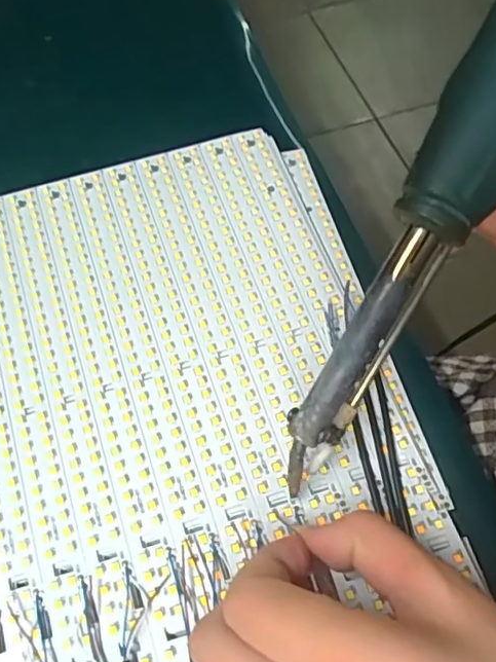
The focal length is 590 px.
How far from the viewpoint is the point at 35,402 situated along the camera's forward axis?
254mm

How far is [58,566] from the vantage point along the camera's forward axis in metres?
0.219

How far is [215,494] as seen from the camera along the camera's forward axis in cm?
23.7

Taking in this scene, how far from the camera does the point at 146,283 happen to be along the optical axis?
11.32 inches

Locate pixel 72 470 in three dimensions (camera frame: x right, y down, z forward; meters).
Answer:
(-0.075, 0.059, 0.239)

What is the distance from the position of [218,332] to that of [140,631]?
0.133 m

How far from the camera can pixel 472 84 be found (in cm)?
20.9

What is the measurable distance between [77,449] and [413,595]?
0.144m

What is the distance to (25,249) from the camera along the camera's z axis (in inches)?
11.59

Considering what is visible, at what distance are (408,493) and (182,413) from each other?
0.100 metres

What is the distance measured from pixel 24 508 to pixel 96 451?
37 mm

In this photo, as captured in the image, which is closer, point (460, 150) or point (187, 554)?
point (460, 150)

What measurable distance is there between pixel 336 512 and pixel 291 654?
8.3 cm

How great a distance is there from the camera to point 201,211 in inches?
12.18

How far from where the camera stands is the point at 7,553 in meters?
0.220

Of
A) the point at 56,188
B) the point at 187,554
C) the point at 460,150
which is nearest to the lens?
the point at 460,150

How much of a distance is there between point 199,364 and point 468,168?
0.429ft

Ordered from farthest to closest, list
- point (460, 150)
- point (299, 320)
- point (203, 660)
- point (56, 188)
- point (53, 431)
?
point (56, 188), point (299, 320), point (53, 431), point (460, 150), point (203, 660)

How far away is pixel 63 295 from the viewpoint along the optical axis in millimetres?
282

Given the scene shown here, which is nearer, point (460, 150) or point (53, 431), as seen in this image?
point (460, 150)

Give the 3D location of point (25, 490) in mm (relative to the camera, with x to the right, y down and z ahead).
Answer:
(-93, 67, 233)

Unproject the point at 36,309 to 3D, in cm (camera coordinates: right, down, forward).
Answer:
(-10.2, -1.0, 27.8)

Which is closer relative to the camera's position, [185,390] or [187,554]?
[187,554]
